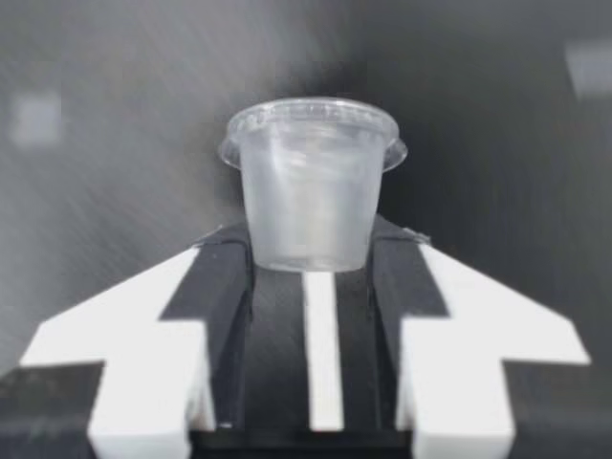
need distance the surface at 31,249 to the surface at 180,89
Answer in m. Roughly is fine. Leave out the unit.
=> 0.08
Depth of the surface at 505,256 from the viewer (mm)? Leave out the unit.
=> 199
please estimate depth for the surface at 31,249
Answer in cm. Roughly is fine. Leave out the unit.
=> 21
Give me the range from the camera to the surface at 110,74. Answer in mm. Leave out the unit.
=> 235
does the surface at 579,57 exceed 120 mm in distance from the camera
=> yes
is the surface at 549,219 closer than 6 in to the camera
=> no
